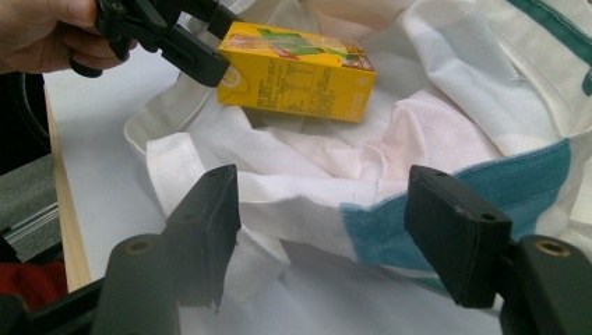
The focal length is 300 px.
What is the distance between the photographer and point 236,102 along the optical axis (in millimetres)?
213

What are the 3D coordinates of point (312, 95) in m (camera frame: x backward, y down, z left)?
(-0.213, -0.050, -0.012)

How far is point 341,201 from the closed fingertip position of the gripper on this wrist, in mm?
18

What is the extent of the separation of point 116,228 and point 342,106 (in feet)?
0.600

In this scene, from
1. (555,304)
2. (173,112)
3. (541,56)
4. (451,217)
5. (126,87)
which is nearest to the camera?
(555,304)

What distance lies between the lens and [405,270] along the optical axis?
14.5cm

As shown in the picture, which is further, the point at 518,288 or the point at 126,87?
the point at 126,87

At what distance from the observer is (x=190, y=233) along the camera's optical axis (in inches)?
2.71

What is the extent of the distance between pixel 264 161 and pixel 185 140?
5.1cm

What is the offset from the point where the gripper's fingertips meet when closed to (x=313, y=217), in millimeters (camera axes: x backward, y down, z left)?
(-20, 15, 1)

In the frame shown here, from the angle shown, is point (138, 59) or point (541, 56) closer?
point (541, 56)

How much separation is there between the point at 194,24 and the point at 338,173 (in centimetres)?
17.7

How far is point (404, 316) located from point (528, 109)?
0.448 ft

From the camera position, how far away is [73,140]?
30.2cm

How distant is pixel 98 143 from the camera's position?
29.1 centimetres

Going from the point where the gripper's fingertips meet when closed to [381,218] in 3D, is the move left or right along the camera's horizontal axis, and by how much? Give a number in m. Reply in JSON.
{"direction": "right", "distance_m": 0.025}

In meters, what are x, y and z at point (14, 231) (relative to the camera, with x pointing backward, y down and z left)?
(-1.127, 0.240, 1.049)

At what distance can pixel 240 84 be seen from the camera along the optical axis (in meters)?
0.206

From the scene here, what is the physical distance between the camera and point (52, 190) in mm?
1235

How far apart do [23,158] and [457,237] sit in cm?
158.2

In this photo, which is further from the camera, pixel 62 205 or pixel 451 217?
pixel 62 205

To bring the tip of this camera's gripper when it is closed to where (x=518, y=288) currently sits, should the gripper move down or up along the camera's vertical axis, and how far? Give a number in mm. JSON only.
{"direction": "down", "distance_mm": 19}

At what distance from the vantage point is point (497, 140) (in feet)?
0.539

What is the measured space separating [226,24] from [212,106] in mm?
72

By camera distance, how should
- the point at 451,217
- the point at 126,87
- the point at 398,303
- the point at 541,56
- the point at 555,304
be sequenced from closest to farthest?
the point at 555,304 < the point at 451,217 < the point at 398,303 < the point at 541,56 < the point at 126,87

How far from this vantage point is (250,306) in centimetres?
16.0

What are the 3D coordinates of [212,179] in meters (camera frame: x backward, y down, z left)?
(-0.094, 0.004, 0.026)
